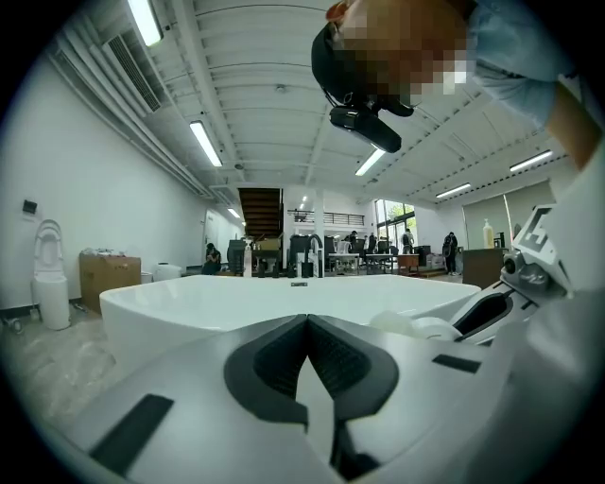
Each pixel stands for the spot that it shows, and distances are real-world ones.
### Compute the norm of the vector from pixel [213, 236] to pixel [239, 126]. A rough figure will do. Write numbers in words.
four hundred seven centimetres

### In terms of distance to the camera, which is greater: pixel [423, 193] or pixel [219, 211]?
pixel [219, 211]

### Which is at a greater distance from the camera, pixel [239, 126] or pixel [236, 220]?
pixel [236, 220]

